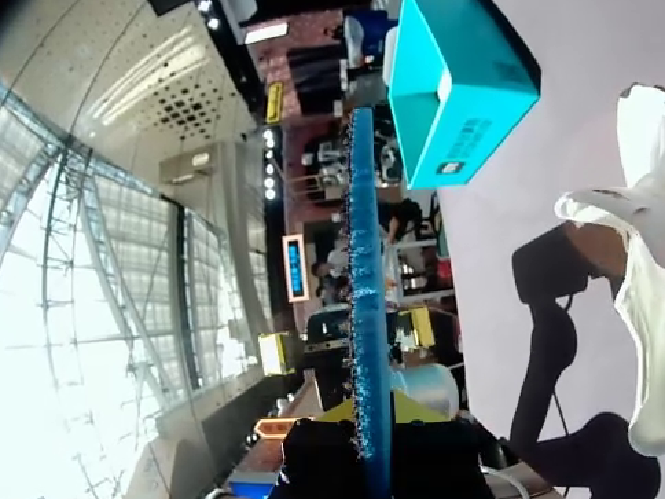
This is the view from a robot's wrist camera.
The vector from the surface at column 210, row 290 to the surface at column 399, row 257 has a length of 493 cm.
Comparing the surface at column 503, row 68 and the surface at column 451, row 220, the more distant object is the surface at column 451, row 220.
Seen from the camera, the surface at column 210, row 290 lies at a depth of 615 cm.
Comparing the surface at column 385, row 158 and the surface at column 297, row 88, the more distant object is the surface at column 297, row 88.
The distance of the surface at column 385, row 158 from the surface at column 561, row 367 is about 436 cm.
